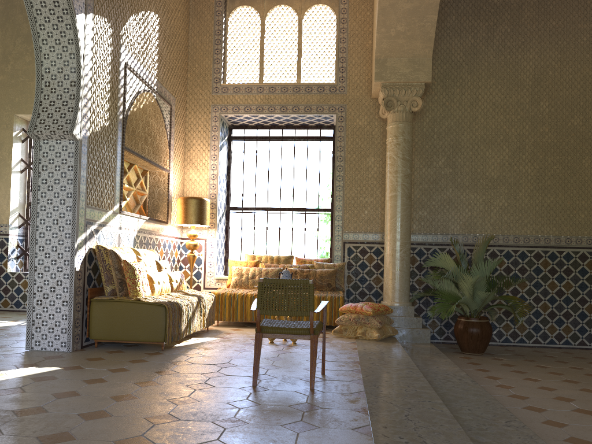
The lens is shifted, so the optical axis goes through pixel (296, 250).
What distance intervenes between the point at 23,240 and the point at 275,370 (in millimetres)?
9940

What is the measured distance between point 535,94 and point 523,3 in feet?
7.04

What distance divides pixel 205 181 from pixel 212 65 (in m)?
2.84

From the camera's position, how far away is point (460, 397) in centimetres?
619

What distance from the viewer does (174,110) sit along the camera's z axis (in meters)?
11.7

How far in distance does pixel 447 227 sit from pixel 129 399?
8825 millimetres

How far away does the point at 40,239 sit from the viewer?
24.7ft

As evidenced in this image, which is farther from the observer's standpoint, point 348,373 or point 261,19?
point 261,19

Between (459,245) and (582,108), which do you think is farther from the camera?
(582,108)

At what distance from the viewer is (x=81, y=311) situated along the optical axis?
7727 mm

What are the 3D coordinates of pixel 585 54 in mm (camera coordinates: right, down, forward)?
(6639, -4501, 11722)

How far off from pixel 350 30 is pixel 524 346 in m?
8.41

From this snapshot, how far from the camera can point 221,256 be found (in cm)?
1289

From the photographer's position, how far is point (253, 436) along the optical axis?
4045mm

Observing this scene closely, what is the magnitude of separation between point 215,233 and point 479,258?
6033 millimetres

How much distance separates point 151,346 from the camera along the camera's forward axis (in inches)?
320

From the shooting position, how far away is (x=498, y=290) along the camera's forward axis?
38.5ft

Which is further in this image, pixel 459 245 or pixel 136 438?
pixel 459 245

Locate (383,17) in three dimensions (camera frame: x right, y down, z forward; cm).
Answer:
(179, -477, 1048)

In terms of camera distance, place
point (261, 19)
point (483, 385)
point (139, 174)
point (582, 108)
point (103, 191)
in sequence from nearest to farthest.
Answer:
1. point (483, 385)
2. point (103, 191)
3. point (139, 174)
4. point (582, 108)
5. point (261, 19)

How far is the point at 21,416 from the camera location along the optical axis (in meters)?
4.39

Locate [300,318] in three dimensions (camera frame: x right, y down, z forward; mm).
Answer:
(91, 1436, 10771)

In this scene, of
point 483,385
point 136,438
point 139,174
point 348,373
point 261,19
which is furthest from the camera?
point 261,19
